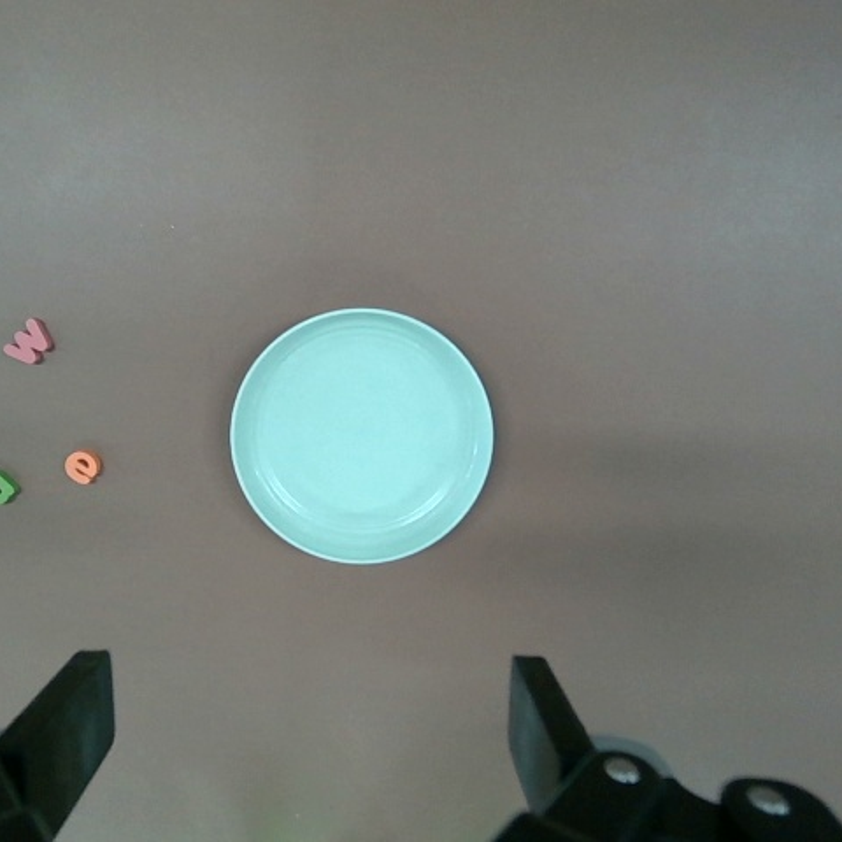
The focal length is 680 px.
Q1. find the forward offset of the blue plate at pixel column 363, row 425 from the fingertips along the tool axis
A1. 37.0 cm.

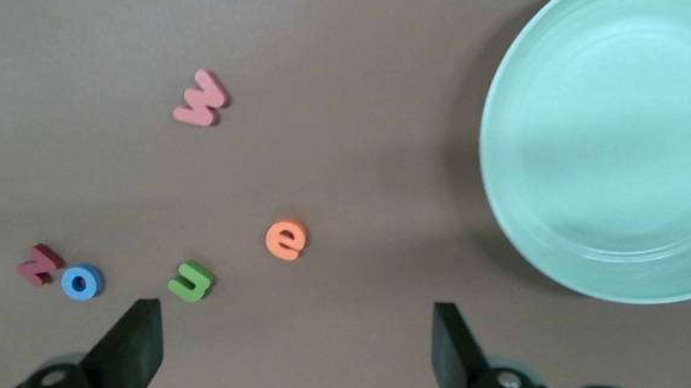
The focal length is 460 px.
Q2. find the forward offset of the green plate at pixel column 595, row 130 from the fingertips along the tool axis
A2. 11.8 cm.

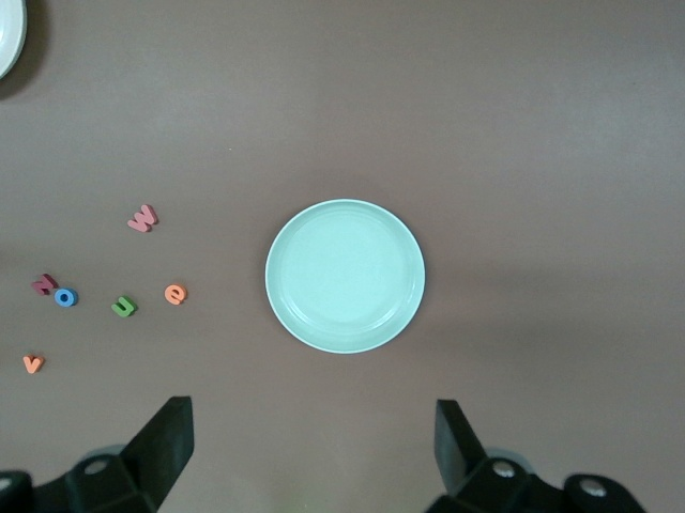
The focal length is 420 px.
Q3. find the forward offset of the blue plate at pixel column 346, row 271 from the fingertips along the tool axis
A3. 37.2 cm.

